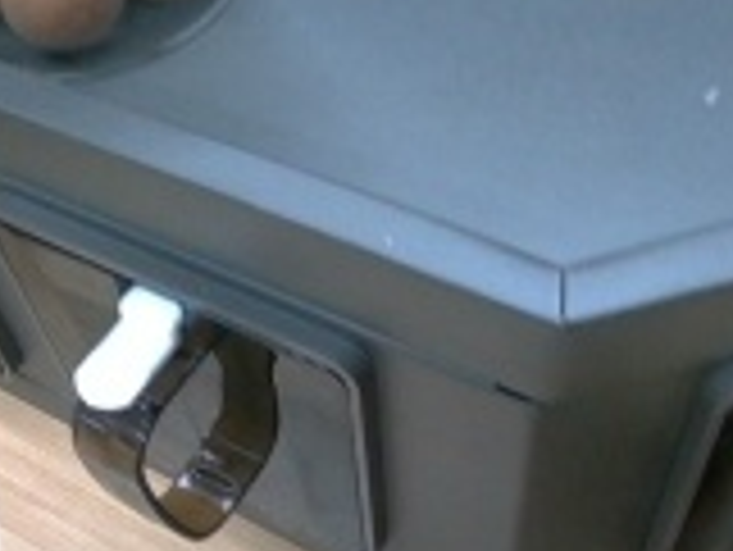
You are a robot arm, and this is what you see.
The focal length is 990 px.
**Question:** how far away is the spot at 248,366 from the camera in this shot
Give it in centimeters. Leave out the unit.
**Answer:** 20.2

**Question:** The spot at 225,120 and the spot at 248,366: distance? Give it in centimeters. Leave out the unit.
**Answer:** 5.0

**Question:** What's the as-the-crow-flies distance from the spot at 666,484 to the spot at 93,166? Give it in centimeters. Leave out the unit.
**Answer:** 11.4

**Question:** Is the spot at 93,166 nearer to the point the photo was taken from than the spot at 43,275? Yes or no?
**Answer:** Yes.

